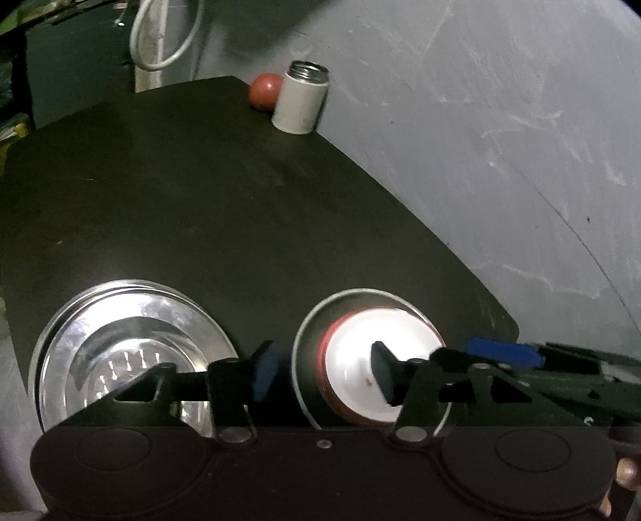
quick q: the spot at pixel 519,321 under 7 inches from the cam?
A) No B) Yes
A)

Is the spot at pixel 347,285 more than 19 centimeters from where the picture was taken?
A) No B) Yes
B)

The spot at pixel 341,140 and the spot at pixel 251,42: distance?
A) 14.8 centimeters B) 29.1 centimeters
B)

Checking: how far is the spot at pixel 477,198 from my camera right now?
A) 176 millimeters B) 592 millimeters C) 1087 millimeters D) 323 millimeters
D)

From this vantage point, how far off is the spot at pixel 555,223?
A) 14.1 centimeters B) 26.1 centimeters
B)

